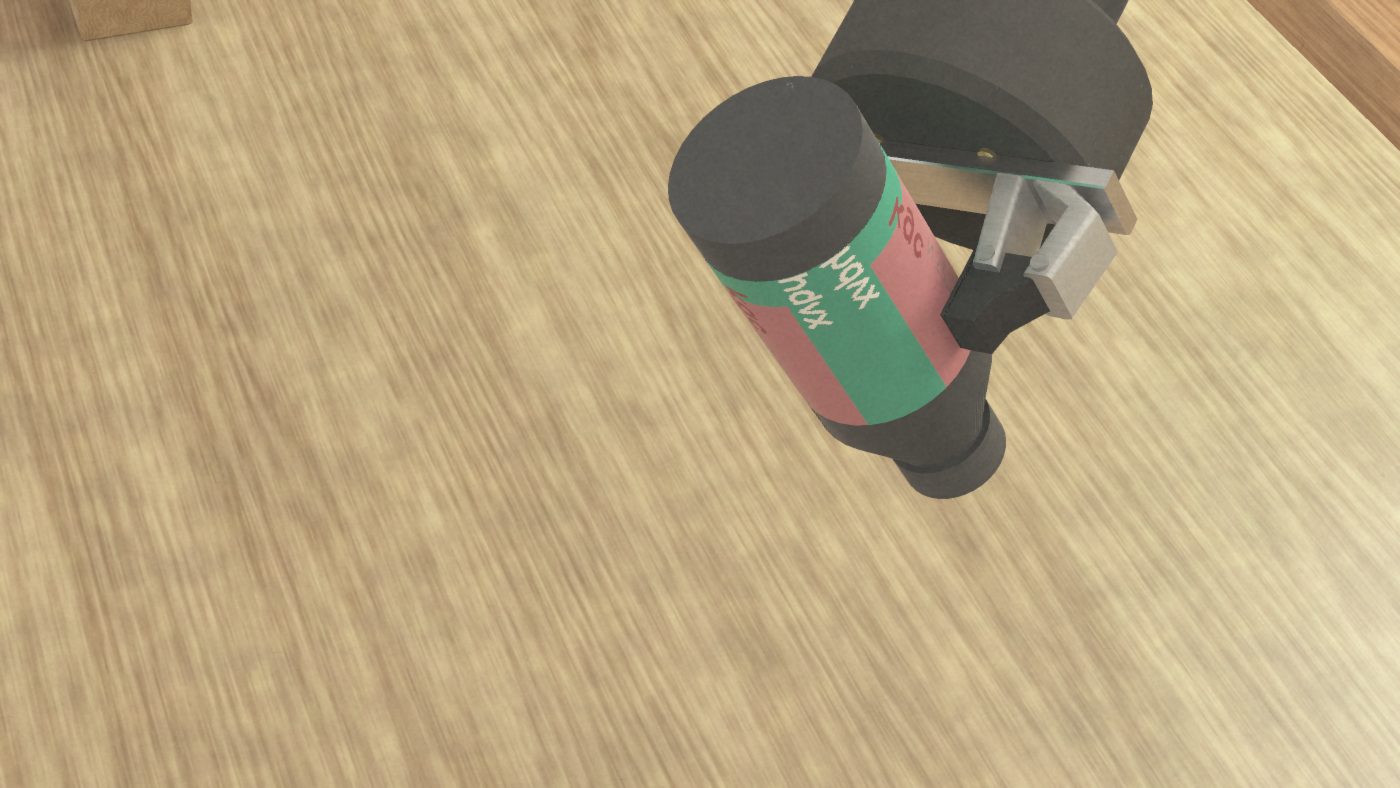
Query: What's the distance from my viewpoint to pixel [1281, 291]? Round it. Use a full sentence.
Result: The distance between the camera and pixel [1281, 291] comes out to 8 ft.
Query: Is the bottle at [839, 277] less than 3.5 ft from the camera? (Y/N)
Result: Y.
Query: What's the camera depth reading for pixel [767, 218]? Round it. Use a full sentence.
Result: The camera sees pixel [767, 218] at a depth of 2 ft.
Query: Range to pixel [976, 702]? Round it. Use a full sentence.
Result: From the lens, pixel [976, 702] is about 6 ft away.
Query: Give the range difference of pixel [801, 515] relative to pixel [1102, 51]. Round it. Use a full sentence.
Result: Along the optical axis, pixel [801, 515] is offset behind pixel [1102, 51] by 5 ft.
